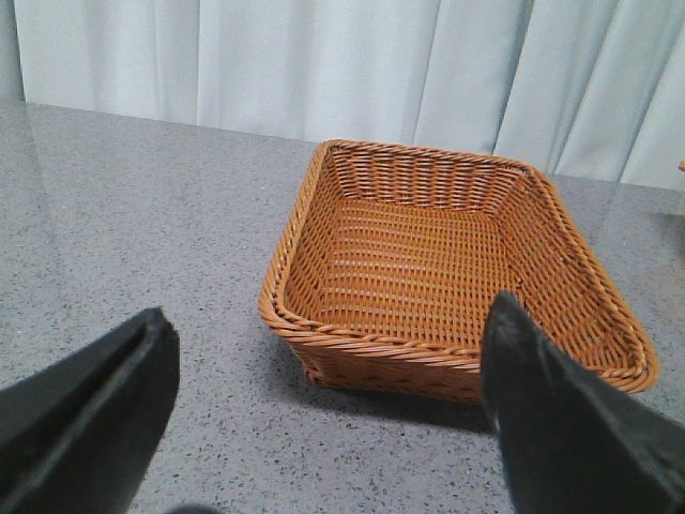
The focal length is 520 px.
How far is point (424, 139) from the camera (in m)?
0.754
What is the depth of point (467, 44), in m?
0.683
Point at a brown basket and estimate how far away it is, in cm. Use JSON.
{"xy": [450, 268], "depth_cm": 48.4}
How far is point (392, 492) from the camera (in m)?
0.292
